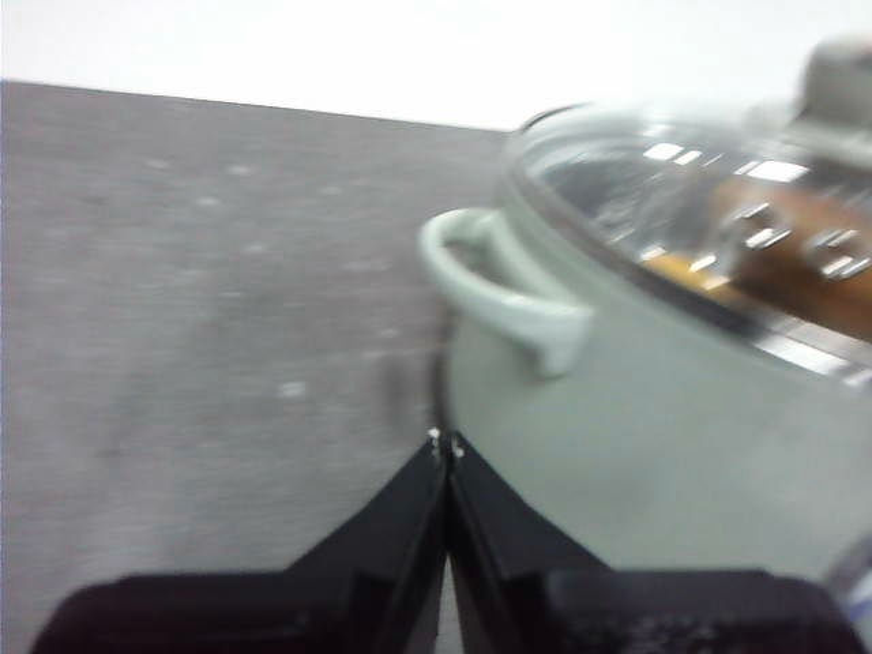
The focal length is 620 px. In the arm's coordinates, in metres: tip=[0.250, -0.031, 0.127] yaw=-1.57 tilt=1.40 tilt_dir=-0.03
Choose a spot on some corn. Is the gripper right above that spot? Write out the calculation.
Corn: at (804, 265)
Where the gripper would land: below the picture
Offset right in the picture ≈ 0.096 m
Offset up in the picture ≈ 0.059 m
Picture right, in the arm's axes = (cos(yaw), sin(yaw)) = (cos(-1.57), sin(-1.57)) = (0.001, -1.000)
Picture up, in the arm's axes = (-sin(yaw), cos(yaw)) = (1.000, 0.001)
Move = offset right * picture right + offset up * picture up = 0.096 * (0.001, -1.000) + 0.059 * (1.000, 0.001) = (0.059, -0.096) m
New position = tip + move = (0.250, -0.031) + (0.059, -0.096) = (0.309, -0.127) m
Distance to move = sqrt(0.059^2 + (-0.096)^2) = 0.113 m
Lined up (within 0.02 m)? 0.113 >= 0.02, so no
